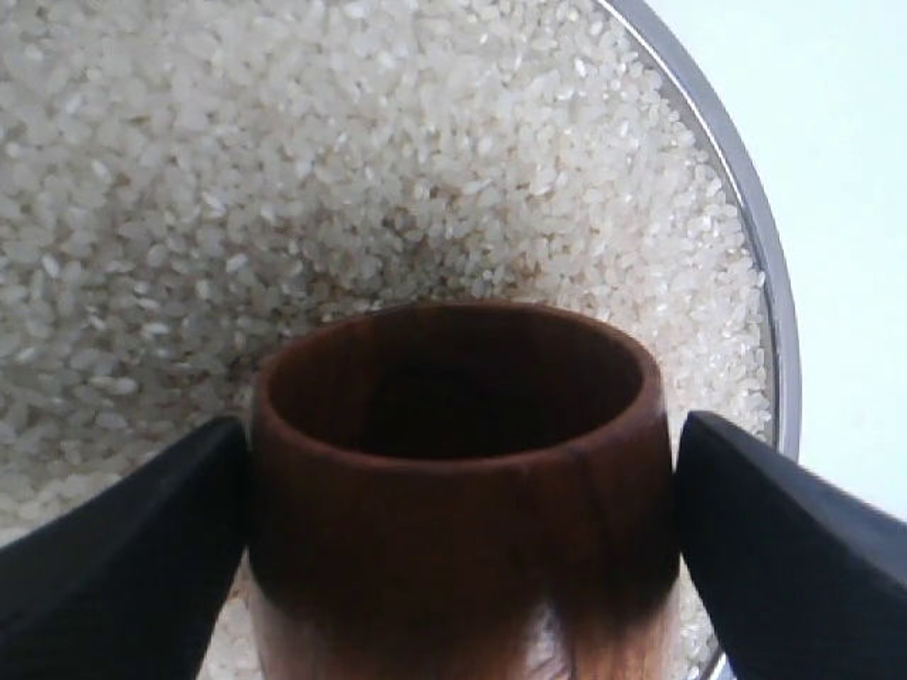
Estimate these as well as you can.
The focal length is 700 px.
| Up or down in image to aim the gripper at the rice @ 285,170 | Up |
| depth reading for the cup @ 461,512 | 8.2 centimetres |
| L/R of the rice @ 285,170 w.r.t. gripper | Left |
| forward fingertip travel left to the rice @ 285,170 | 2.9 centimetres |
